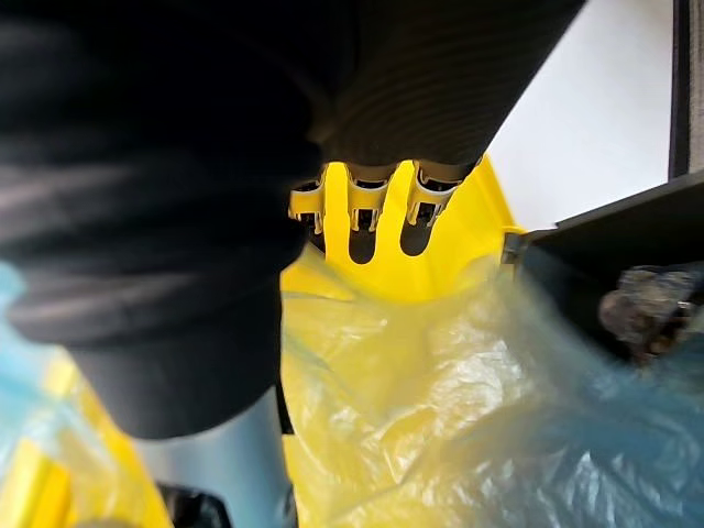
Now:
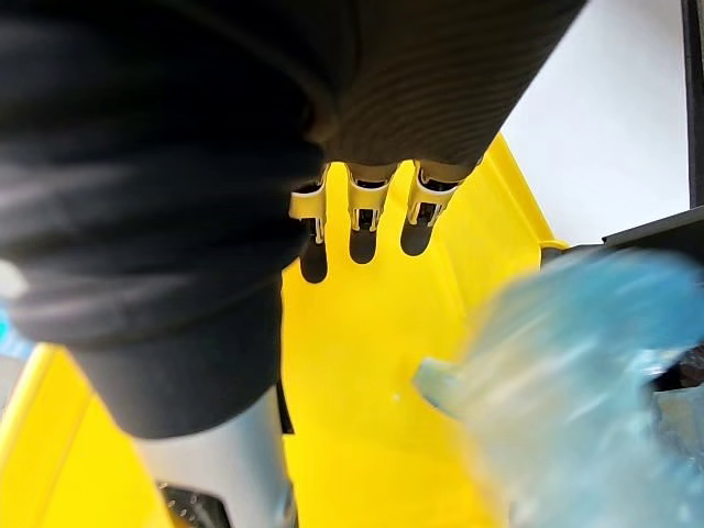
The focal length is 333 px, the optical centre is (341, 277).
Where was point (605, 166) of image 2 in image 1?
[578, 154]
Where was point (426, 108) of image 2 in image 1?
on the gripper
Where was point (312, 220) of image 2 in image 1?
on the gripper
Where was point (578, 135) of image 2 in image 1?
[553, 123]
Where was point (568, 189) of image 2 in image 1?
[540, 175]
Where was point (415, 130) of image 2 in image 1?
on the gripper
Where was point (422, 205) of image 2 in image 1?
on the gripper
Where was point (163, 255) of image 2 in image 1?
on the gripper
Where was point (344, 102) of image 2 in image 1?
on the gripper
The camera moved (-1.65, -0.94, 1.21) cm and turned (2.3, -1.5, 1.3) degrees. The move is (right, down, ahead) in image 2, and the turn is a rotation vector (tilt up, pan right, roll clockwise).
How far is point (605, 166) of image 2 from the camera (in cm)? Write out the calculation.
In image 1: (578, 154)
Lens distortion: small
Corrected for the turn = (578, 154) rotated by (-2.3, 1.5, -1.3) degrees = (585, 161)
Shift in x = 585 - 605 = -20 px
Pixels from centre = 585 - 341 = 244 px
Depth = (focal length × move right - pixels from centre × move ahead) / shift = (333 × (-1.65) - 244 × 1.21) / (-20) = (-549.45 - 295.24) / (-20) = -844.69 / (-20) = 42.2 cm
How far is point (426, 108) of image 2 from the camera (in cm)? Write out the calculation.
In image 1: it moves with the camera, so can't triangulate
Depth by eye ≈ 6.8 cm
